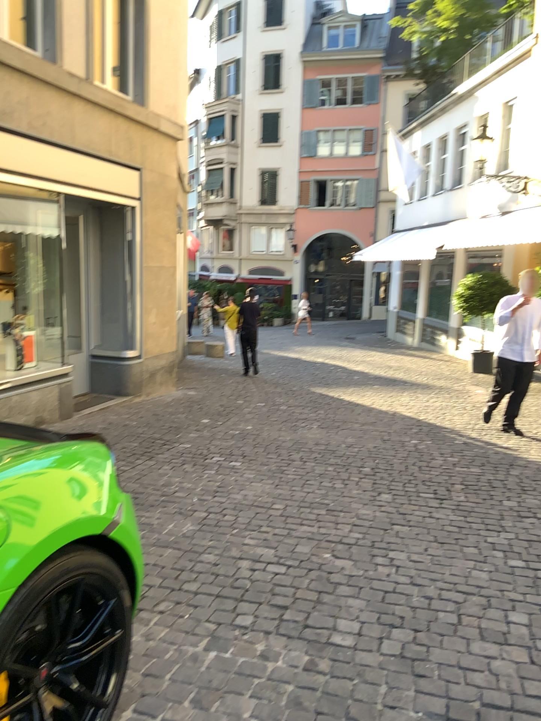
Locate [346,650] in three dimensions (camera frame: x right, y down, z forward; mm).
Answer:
(311, 1200, 2418)

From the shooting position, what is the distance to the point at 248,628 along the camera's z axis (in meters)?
2.56

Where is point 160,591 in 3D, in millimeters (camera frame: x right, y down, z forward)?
(-516, 1134, 2852)

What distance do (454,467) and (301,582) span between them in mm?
2299

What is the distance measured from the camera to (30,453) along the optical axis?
71.7 inches

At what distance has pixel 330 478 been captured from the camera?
4.55m

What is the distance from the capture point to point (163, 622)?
8.48ft

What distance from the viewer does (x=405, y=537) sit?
3650 mm

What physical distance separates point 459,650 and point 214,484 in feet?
7.34

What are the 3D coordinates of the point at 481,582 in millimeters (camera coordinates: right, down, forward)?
(1066, 1157, 3016)

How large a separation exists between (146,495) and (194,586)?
1.24m

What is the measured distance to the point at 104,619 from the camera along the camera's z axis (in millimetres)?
1901

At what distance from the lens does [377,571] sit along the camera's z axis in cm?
316

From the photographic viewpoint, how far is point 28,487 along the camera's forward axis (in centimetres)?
156

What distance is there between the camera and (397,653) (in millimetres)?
2412
